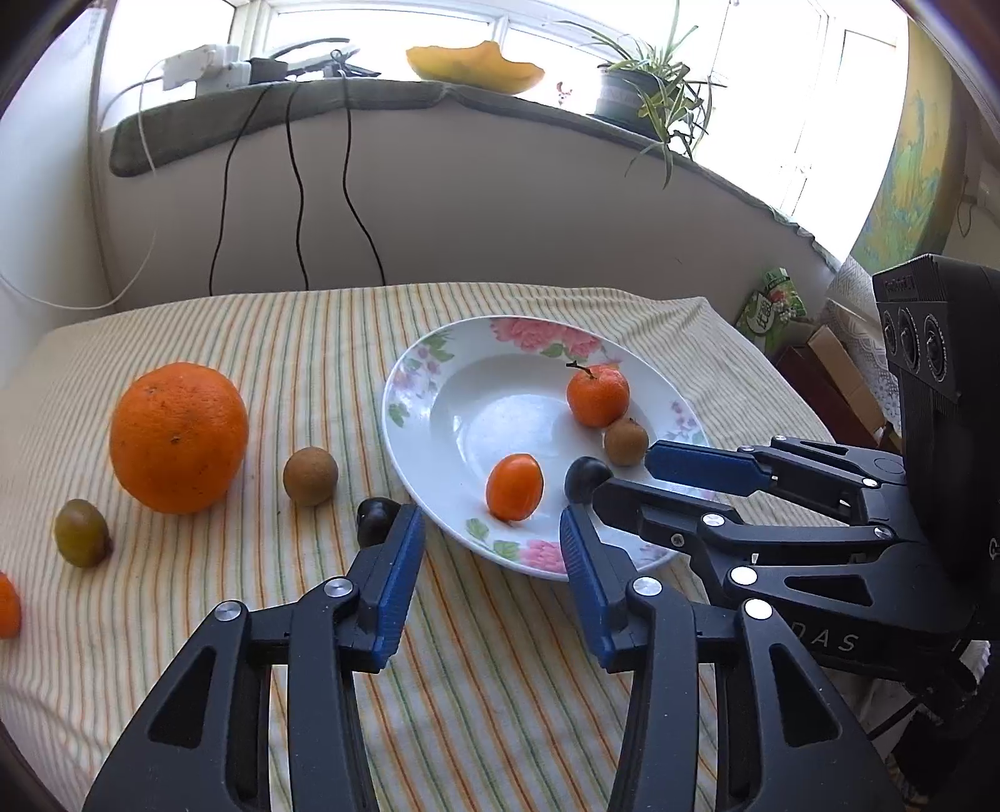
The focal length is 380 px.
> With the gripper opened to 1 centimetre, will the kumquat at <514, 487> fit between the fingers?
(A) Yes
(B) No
B
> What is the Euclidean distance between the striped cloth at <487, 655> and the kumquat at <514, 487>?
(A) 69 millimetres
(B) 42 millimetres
A
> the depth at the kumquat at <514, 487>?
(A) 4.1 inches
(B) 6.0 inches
B
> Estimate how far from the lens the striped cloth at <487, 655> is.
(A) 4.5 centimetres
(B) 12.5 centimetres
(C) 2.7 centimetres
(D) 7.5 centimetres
B
